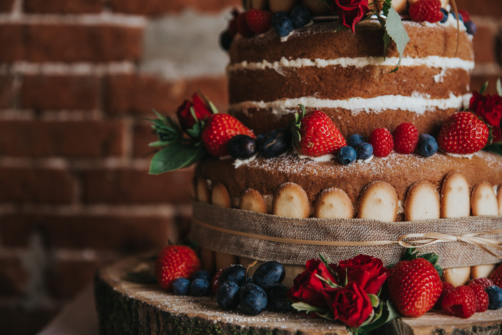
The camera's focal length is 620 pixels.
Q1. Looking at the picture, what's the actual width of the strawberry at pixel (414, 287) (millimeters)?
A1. 35 mm

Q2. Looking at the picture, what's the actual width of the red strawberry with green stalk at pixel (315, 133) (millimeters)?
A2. 32 mm

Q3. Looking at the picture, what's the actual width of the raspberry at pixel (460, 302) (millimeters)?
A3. 20 mm

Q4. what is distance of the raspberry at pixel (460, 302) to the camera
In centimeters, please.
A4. 39.9 cm

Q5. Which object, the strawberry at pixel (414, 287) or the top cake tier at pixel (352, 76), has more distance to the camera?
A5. the top cake tier

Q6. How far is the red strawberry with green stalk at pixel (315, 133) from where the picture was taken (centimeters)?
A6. 43.3 cm

